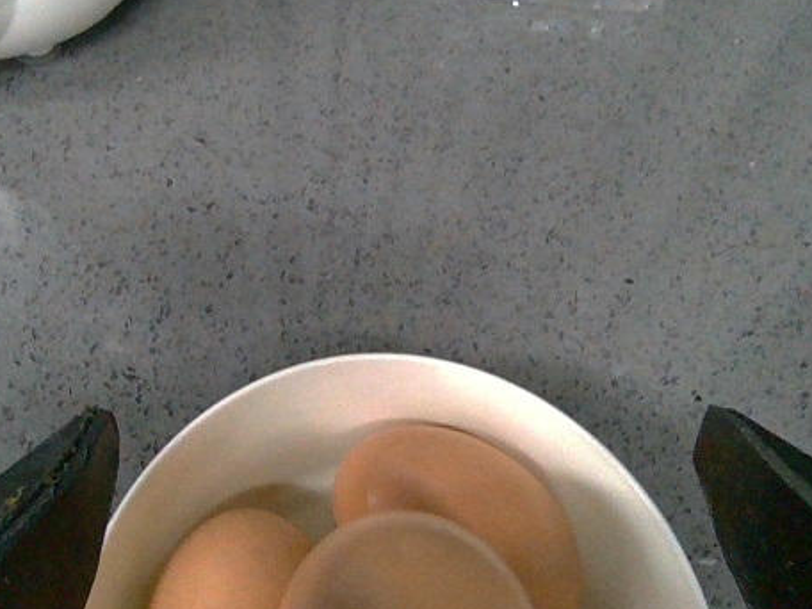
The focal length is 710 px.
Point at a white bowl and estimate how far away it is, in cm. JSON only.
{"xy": [269, 447], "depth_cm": 15.5}
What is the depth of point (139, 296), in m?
0.22
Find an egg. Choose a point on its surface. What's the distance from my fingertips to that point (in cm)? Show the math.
Where the fingertips would meet: pixel (392, 430), depth ~ 10.0 cm
Egg: pixel (438, 470), depth ~ 14.5 cm
Ahead = object depth - fingertip depth = 14.5 - 10.0 = 4.5 cm
Right of the fingertips ~ 1.3 cm
Down from the fingertips ~ 1.8 cm
Straight-line distance = sqrt(ahead**2 + right**2 + down**2) = sqrt(4.5**2 + 1.3**2 + 1.8**2) = 5.0 cm
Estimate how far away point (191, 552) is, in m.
0.14
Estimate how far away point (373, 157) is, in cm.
25.9
